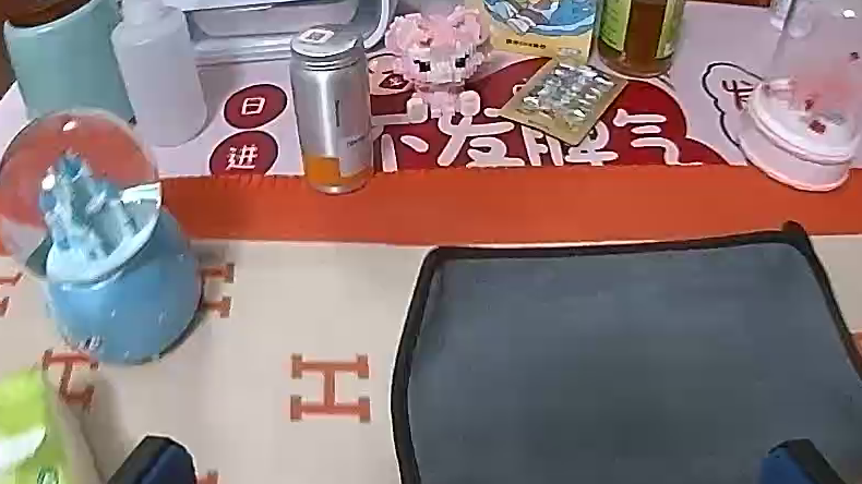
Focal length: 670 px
- Would tapping the blue snow globe from the right move it closer to the middle of the image?
- No.
- Reading the photo left to right like a line of English text, do you come to the blue snow globe after or before the photo's centre?
- Before.
- If the image is split into two equal columns numbered 0 and 1 from the left, which holds the grey-blue towel seen at x=638, y=378, column 1 or column 0?
- Column 1.
